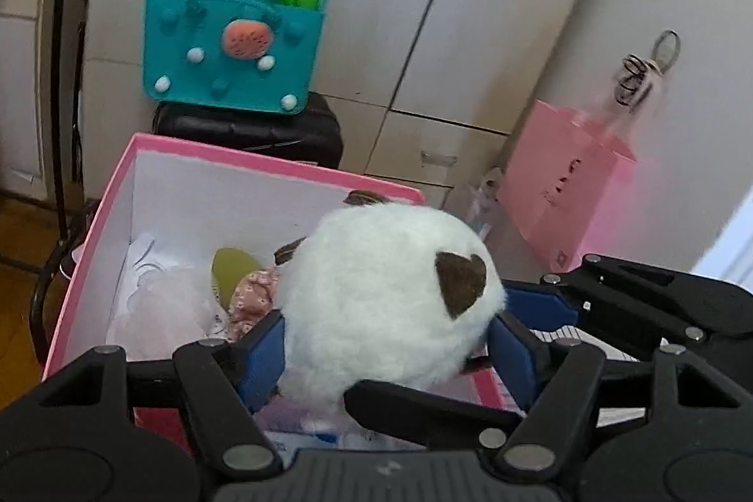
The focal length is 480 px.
### Tell me the width of the white plush toy in the real world. Reply in plain English.
The true width of the white plush toy is 74 mm.

